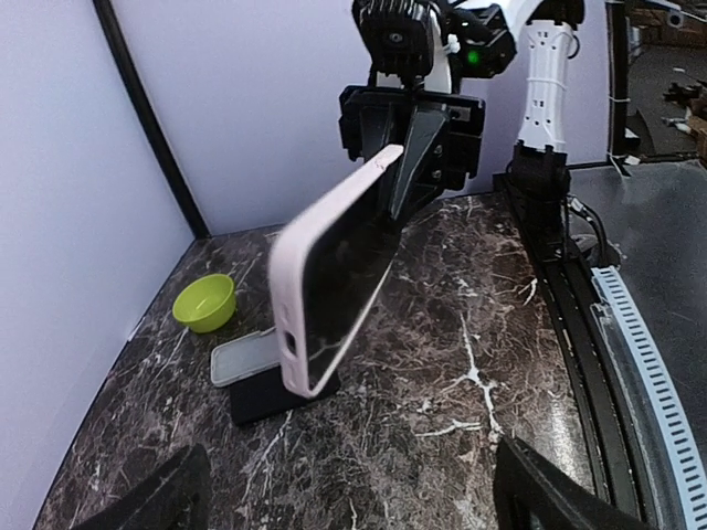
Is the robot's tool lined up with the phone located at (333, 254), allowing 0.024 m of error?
No
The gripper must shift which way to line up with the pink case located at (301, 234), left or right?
My answer: left.
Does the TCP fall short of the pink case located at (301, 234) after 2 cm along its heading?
Yes
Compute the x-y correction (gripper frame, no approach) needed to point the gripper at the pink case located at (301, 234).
Move 1.7 cm to the left and 4.7 cm up.
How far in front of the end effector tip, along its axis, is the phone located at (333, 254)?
The phone located at (333, 254): 6.3 cm.
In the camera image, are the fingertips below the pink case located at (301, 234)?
Yes.
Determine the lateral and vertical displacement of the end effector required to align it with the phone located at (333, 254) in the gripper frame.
In the end effector's frame, pointing the fingers straight at the phone located at (333, 254) calls for a shift of 0.7 cm to the left and 3.5 cm up.
